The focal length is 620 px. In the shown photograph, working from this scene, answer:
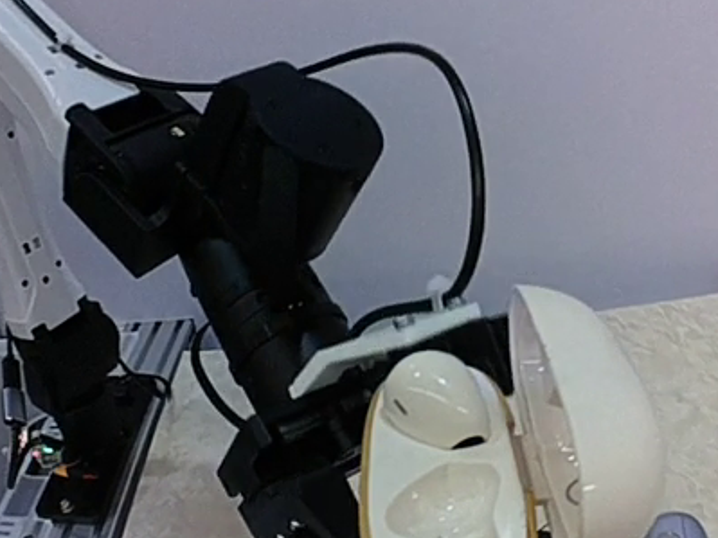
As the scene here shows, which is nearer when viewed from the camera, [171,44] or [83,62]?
[83,62]

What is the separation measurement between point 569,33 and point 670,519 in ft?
1.55

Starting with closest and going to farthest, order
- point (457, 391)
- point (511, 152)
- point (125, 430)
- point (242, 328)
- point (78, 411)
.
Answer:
point (457, 391), point (242, 328), point (78, 411), point (125, 430), point (511, 152)

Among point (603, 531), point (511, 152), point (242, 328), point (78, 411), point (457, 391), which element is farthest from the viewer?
point (511, 152)

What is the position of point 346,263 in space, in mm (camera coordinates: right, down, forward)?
(-14, -6, 704)

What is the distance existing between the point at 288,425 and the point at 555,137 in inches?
20.01

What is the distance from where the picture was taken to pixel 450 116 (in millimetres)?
624

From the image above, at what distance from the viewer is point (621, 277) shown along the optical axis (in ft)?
2.33

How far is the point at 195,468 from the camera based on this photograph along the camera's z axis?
51.7cm

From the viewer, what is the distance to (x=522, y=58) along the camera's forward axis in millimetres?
593

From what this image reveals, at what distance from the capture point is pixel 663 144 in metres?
0.63

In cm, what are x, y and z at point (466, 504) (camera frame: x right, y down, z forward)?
(1.3, 3.1, 7.5)

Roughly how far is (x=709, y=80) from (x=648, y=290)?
277 mm

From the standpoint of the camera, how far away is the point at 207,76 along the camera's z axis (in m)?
0.60

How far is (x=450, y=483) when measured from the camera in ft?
0.26

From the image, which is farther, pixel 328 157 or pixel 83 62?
pixel 83 62

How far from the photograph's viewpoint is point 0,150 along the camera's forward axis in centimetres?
40.9

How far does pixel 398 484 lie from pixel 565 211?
0.64 meters

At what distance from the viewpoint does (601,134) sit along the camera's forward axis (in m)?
0.63

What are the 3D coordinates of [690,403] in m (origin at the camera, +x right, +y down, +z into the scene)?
(0.305, 0.130, 0.506)

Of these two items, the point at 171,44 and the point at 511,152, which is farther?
the point at 511,152

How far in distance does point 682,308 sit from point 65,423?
0.66 metres

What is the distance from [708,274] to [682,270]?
0.04m
